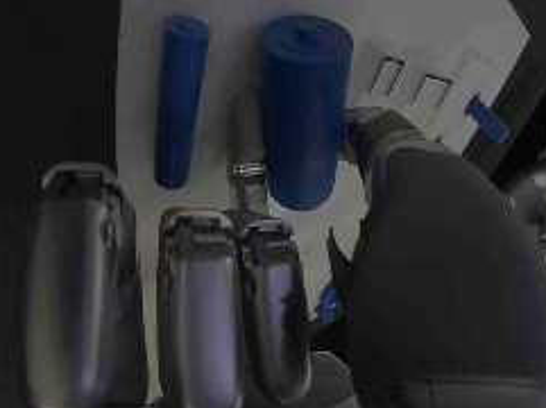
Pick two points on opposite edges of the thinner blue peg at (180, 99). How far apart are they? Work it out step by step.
Physical size ≈ 4.8 cm
Endpoints: (172, 189), (188, 16)
Size in the image = sqrt((188 - 172)^2 + (189 - 16)^2) = 174 px
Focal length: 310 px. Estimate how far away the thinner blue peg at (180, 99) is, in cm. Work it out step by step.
Distance = focal length * physical size / size in the image = 310 * 4.8 / 174 = 8.6 cm
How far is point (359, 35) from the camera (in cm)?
13.2
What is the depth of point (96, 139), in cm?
9.1
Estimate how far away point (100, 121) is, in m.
0.09
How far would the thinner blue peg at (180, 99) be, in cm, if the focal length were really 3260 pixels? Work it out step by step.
Distance = focal length * physical size / size in the image = 3260 * 4.8 / 174 = 89.9 cm
